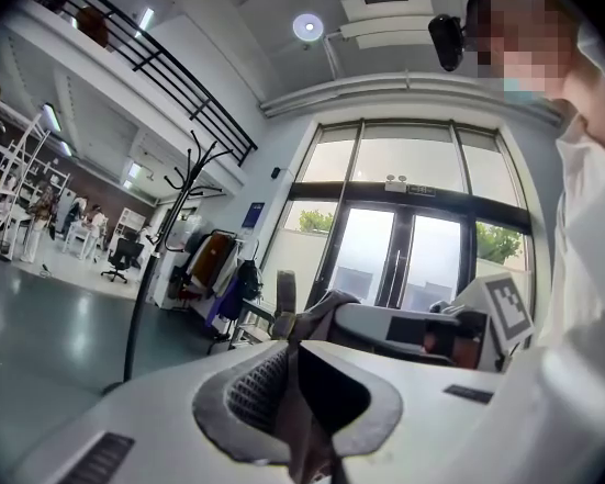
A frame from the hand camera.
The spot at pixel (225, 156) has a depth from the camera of 2.54 meters.
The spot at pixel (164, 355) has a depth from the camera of 1.08 meters.
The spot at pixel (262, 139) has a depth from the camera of 3.42 meters.
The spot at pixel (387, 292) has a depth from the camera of 1.61 meters.
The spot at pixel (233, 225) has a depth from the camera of 2.60 meters.
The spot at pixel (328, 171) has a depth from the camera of 2.72 meters.
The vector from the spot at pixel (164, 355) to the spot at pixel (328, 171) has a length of 3.32 meters.
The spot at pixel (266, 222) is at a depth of 2.36 meters.
